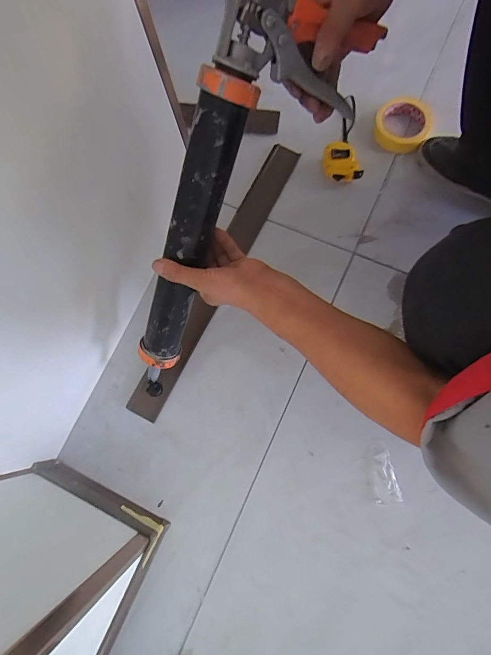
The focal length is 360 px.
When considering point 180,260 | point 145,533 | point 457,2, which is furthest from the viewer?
point 457,2

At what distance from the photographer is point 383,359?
0.342m

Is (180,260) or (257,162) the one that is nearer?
(180,260)

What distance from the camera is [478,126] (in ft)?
1.756

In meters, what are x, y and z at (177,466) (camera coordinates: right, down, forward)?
(-0.114, 0.234, 0.607)

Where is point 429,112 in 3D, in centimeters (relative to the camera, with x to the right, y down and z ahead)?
(35.3, -41.3, 69.3)

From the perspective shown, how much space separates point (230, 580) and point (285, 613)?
0.305 feet

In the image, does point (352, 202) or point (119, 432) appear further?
point (352, 202)

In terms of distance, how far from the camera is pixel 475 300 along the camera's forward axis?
0.257 meters

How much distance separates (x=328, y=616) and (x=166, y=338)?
1.578 ft

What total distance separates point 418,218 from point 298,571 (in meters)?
0.641

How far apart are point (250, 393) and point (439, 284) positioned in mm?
402

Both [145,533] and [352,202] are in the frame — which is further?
[352,202]

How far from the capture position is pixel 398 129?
73.0cm

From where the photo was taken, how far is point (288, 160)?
717 millimetres

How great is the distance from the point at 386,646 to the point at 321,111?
739 millimetres

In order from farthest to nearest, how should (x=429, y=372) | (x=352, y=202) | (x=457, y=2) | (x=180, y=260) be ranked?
(x=457, y=2) → (x=352, y=202) → (x=180, y=260) → (x=429, y=372)

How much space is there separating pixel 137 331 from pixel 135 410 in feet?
0.462

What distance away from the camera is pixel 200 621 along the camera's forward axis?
1.795 feet

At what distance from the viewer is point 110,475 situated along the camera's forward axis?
0.604 m

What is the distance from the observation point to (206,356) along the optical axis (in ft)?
2.074

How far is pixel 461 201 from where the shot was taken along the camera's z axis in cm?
68.8

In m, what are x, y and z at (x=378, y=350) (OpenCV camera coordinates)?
(0.128, 0.022, 0.349)
